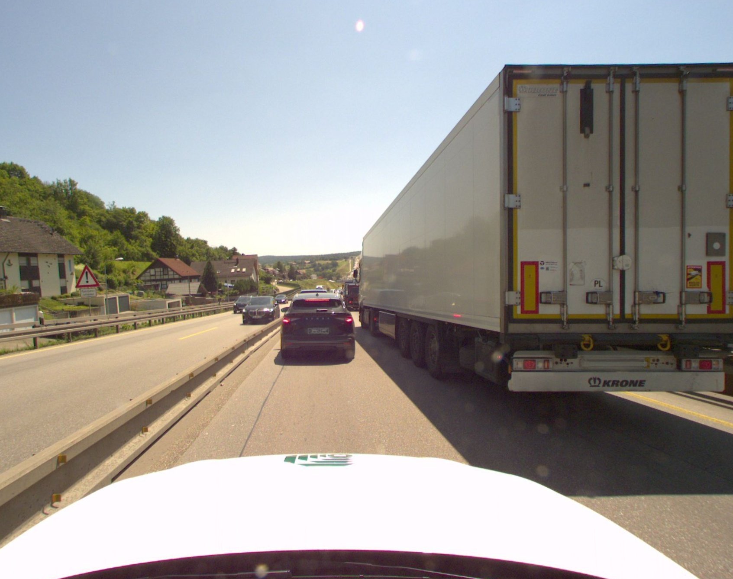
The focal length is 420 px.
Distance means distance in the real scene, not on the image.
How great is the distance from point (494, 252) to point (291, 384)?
4.08m

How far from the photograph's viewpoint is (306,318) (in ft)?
30.6

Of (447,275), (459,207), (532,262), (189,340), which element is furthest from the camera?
(189,340)

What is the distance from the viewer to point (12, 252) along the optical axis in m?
42.5

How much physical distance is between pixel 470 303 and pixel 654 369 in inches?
78.5

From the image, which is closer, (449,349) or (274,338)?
(449,349)

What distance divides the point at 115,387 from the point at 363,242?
12.7 m

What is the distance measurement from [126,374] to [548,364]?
25.7 ft

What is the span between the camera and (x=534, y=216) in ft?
15.0

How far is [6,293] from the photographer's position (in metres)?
34.5

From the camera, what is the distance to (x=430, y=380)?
762 centimetres

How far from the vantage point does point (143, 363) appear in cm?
958

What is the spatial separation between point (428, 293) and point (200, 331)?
46.4 feet

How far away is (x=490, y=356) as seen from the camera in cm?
582

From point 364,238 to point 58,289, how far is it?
52.0 m

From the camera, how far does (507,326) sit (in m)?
4.79

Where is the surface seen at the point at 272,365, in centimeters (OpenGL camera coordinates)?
(-209, -166, -913)

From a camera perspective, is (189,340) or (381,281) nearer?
(381,281)

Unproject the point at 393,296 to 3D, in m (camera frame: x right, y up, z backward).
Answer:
(0.67, -0.19, -11.28)

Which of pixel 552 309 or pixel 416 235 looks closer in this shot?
pixel 552 309

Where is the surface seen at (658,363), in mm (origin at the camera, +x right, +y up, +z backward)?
(3017, -770, -4825)

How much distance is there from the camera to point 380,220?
13.3 m

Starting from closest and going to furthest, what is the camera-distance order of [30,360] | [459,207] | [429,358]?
[459,207] → [429,358] → [30,360]
